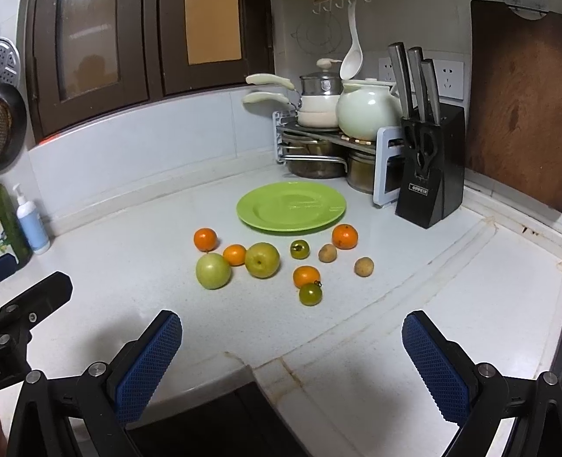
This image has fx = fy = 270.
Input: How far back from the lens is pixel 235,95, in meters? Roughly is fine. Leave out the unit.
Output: 0.68
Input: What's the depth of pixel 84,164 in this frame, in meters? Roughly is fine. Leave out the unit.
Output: 0.55
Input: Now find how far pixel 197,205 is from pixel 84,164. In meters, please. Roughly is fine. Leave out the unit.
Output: 0.34
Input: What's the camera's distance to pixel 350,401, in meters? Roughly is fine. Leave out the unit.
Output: 0.21
